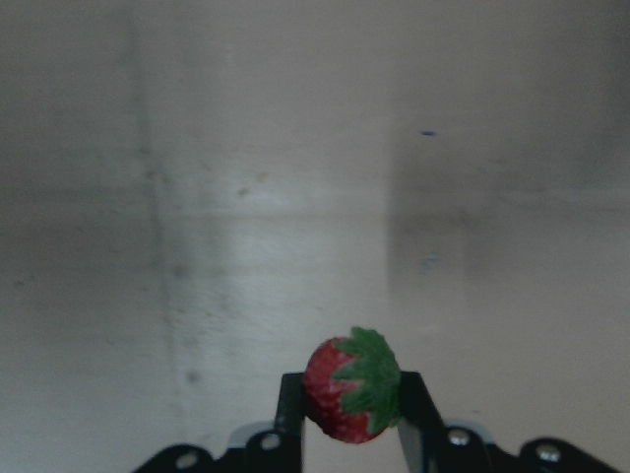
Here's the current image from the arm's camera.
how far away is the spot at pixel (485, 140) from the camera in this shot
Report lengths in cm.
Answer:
roughly 21 cm
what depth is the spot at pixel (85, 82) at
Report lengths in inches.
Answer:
roughly 8 in
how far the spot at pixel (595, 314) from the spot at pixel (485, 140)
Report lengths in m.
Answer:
roughly 0.10 m
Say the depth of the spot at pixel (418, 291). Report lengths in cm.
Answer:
roughly 22 cm
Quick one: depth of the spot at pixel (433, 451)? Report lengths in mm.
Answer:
roughly 111 mm
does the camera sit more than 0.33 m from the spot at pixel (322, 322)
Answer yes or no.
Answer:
no
